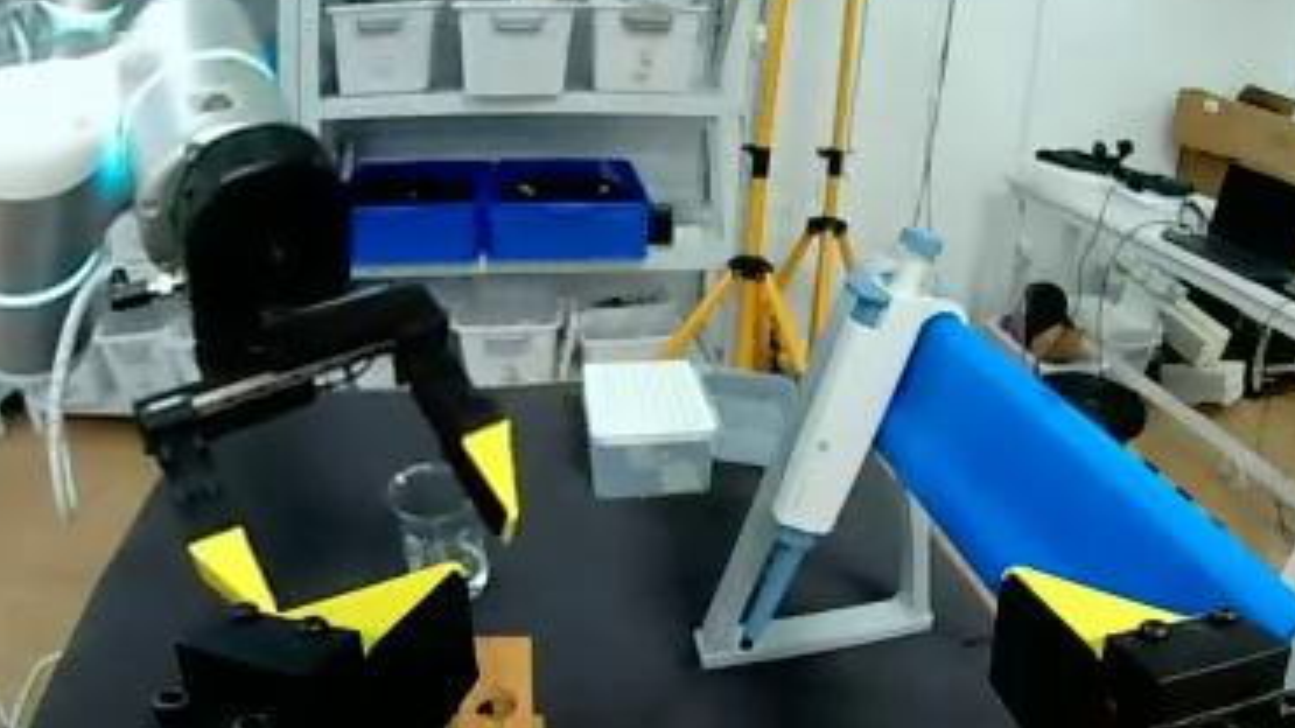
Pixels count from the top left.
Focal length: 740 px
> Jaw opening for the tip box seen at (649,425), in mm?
109 mm
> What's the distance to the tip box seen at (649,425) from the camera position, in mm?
601 mm
